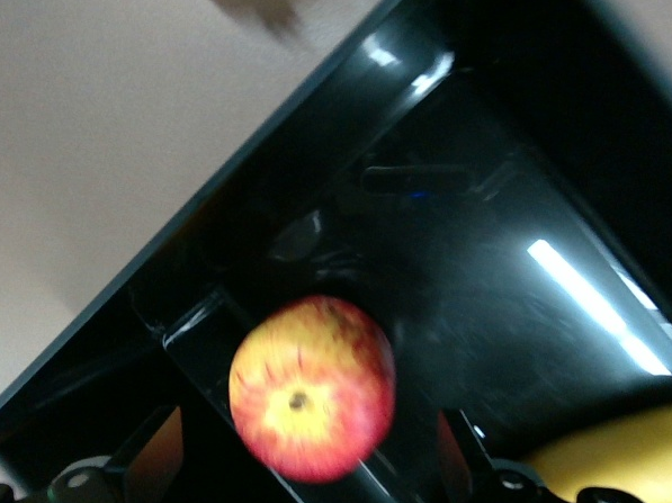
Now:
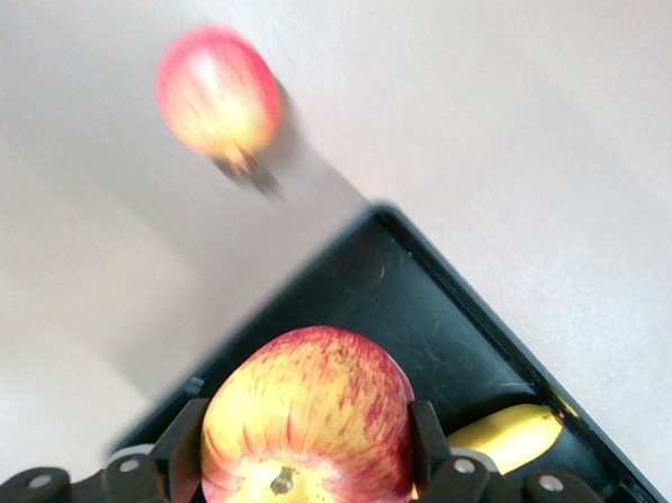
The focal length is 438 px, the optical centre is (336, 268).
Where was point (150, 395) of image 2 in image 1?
hidden
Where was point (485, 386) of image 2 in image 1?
[622, 365]
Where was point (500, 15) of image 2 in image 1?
out of view
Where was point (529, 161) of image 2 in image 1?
out of view
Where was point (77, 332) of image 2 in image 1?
[11, 248]
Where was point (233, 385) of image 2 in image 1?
moved
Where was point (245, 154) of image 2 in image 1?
out of view
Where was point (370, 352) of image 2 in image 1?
moved
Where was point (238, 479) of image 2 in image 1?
moved
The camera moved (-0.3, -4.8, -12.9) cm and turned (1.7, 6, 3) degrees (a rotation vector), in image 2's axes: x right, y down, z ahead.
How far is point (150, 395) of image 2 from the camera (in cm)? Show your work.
Same point in image 1: hidden, so can't triangulate
Depth by eye ~ 37.3 cm
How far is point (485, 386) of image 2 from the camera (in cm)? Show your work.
Same point in image 1: (622, 365)
Lens distortion: small
With the camera's turn undone = (622, 365) rotated by (-1.7, -6, -3) degrees = (567, 359)
Parallax in x = 567 - 485 = 82 px
Pixels from centre = 567 - 336 = 231 px
Depth = (focal length * move right - pixels from centre * move ahead) / parallax = (438 * (-0.3) - 231 * (-12.9)) / 82 = (-131.4 - (-2979.9)) / 82 = 2848.5 / 82 = 34.7 cm
